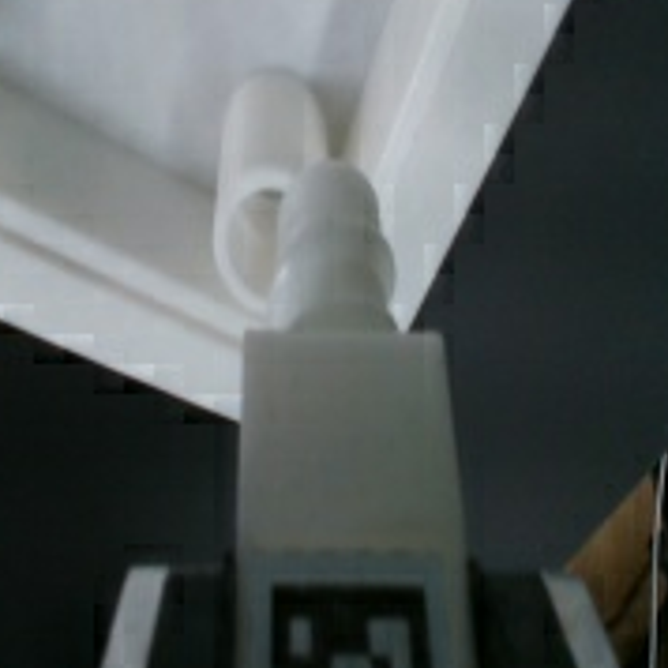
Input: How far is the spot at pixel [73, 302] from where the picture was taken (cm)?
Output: 17.3cm
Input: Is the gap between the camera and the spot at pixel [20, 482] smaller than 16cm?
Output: No
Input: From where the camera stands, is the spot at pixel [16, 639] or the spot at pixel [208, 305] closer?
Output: The spot at pixel [208, 305]
